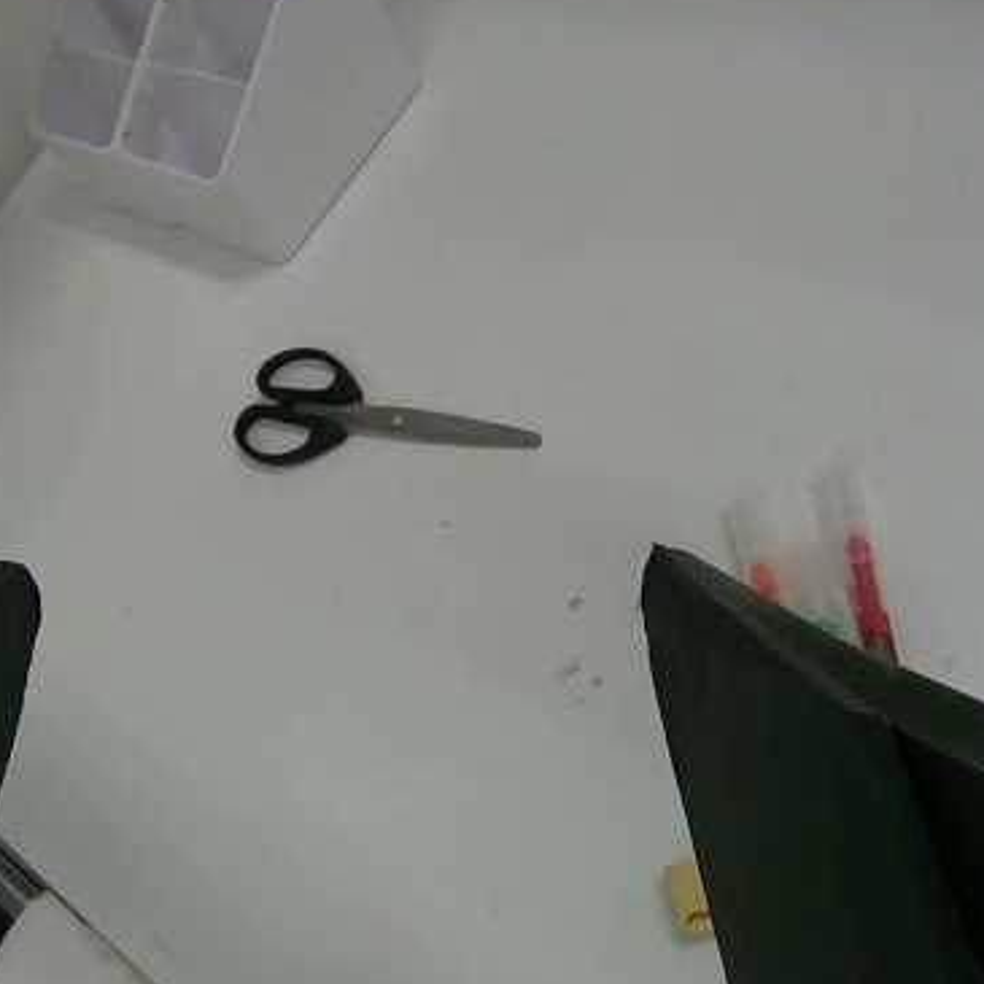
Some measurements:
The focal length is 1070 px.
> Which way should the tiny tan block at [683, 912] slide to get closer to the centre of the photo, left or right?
Left.
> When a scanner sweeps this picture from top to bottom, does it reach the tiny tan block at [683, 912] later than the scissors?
Yes.
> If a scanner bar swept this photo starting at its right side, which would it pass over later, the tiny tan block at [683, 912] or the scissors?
The scissors.
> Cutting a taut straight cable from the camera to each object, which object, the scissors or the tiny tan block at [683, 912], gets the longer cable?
The scissors.
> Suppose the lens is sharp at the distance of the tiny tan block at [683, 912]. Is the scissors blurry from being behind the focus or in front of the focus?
Behind the focus.
